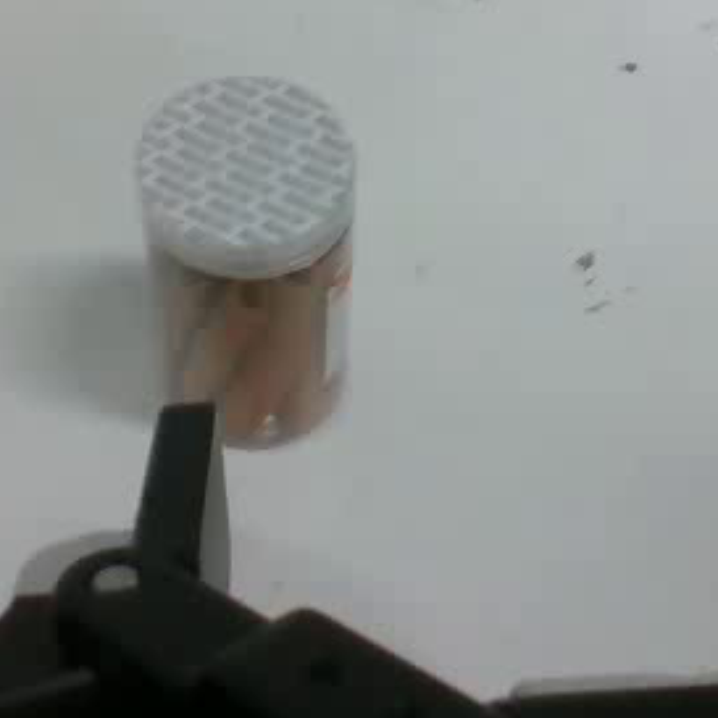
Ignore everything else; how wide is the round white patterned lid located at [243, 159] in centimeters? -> Approx. 6.1 centimetres
